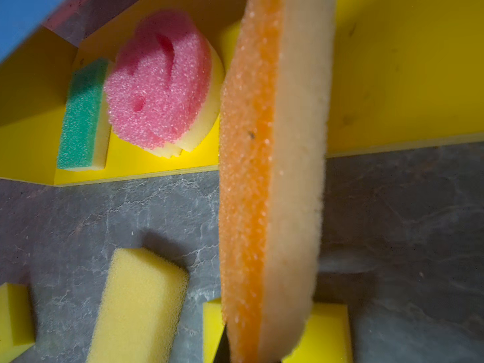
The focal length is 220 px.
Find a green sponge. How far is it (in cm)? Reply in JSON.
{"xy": [83, 145], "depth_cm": 24.0}
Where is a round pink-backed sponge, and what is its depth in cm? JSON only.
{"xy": [158, 80], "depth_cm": 16.2}
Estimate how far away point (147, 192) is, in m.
0.228
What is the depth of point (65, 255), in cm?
28.9
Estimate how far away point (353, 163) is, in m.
0.137
